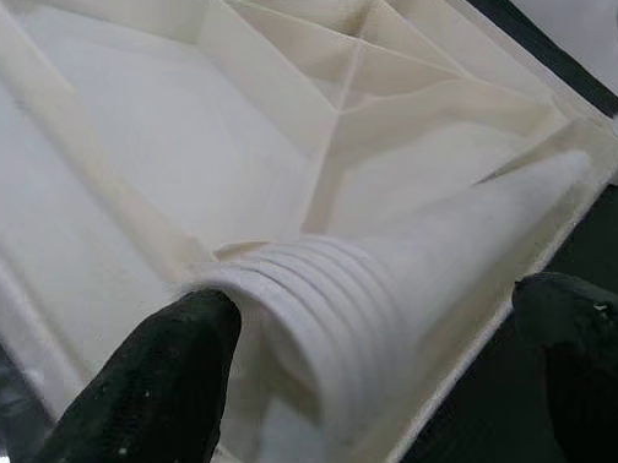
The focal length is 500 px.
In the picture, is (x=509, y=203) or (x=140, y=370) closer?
(x=140, y=370)

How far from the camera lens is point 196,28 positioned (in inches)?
10.59

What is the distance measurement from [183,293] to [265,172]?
13.1 cm

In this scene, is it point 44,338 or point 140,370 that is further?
point 44,338

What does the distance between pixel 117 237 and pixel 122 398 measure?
4.84 inches

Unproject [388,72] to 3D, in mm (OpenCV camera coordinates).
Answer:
(50, -98, 307)

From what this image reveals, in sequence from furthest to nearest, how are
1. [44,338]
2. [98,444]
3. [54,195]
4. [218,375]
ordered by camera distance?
[54,195] → [44,338] → [218,375] → [98,444]

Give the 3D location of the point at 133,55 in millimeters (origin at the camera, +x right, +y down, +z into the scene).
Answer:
(-86, -87, 254)

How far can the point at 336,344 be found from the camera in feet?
0.297

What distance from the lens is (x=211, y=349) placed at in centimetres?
8.0

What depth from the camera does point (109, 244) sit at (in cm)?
17.5

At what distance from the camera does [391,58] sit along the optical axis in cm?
30.9

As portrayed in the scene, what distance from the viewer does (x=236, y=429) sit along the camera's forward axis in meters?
0.100

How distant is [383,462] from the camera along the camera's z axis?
0.131m

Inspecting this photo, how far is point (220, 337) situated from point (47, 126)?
0.506 feet

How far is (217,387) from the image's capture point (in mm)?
82

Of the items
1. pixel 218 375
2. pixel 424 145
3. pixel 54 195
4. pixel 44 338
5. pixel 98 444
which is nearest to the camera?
pixel 98 444

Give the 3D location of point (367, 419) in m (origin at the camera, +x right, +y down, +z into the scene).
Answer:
(0.012, 0.038, 0.099)

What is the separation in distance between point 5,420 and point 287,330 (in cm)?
9.7

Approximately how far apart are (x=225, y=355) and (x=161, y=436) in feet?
0.071

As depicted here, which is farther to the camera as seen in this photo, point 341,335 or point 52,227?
point 52,227

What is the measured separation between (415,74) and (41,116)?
21.5 centimetres

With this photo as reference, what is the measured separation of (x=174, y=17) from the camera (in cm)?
26.8
